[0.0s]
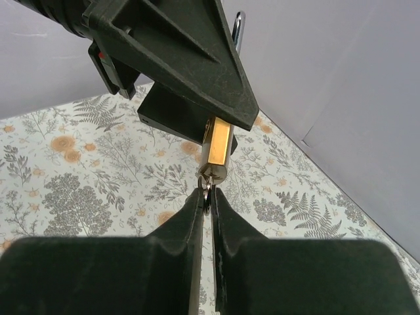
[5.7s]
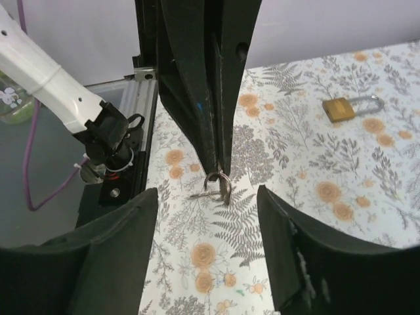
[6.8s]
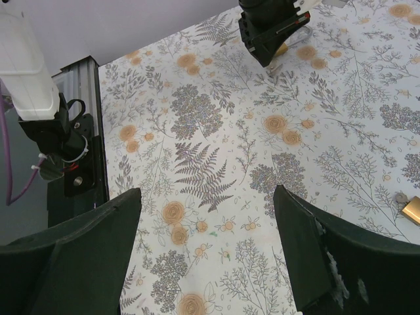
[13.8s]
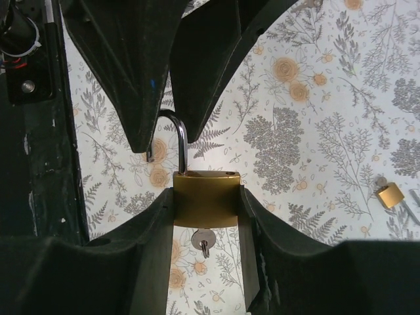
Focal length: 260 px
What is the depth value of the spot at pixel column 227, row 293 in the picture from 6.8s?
0.358 m
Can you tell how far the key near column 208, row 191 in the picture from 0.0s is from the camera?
0.138 m
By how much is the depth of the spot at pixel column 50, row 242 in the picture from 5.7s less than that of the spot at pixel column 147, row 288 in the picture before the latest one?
0.315 m
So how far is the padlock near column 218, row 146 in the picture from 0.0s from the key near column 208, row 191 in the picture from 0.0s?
0.026 m
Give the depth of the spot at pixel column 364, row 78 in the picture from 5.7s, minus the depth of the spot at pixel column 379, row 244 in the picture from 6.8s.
0.512 m
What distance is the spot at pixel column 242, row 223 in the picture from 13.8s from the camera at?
0.118 m
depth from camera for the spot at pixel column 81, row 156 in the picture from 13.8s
0.386 m
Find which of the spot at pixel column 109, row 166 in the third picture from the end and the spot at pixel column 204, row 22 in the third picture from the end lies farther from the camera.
the spot at pixel column 109, row 166 in the third picture from the end
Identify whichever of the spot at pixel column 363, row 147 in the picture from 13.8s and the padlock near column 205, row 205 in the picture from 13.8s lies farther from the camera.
the spot at pixel column 363, row 147 in the picture from 13.8s
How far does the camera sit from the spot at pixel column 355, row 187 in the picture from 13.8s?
0.378 m
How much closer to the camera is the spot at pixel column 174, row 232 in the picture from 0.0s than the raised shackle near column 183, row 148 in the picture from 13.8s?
0.059 m
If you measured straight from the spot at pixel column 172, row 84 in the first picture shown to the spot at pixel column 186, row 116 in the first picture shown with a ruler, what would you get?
0.066 m
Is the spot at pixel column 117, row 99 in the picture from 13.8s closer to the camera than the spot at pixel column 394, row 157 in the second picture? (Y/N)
Y
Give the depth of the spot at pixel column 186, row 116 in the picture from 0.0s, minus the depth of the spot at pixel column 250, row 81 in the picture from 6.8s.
-0.335 m
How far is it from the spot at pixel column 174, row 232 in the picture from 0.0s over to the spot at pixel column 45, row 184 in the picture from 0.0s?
0.485 m
